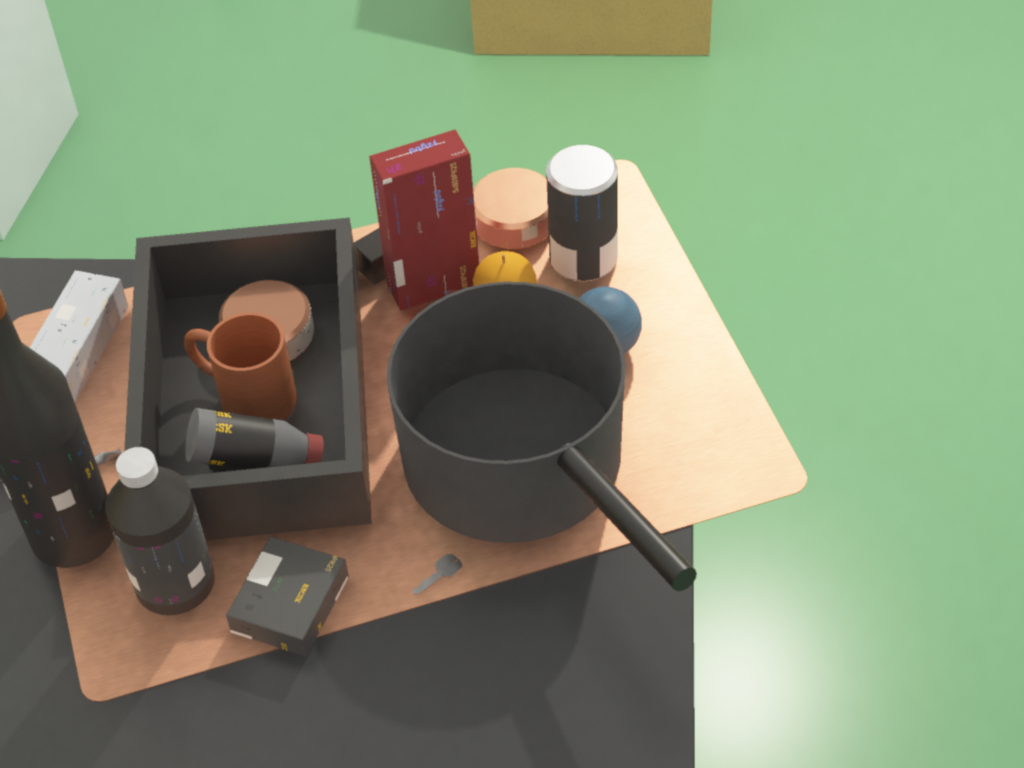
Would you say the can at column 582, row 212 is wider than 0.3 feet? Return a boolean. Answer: false
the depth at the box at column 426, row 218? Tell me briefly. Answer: 5 feet or so.
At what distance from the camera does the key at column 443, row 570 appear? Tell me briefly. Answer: The key at column 443, row 570 sits about 5 feet away.
